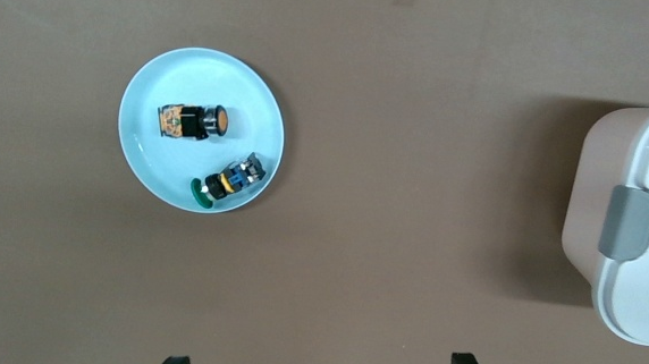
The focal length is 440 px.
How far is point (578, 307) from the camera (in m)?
0.564
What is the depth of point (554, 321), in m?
0.569
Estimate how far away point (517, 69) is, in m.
0.490
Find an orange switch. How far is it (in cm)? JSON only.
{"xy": [193, 120], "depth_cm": 47.3}
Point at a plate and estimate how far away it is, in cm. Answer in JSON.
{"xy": [200, 79], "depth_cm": 49.3}
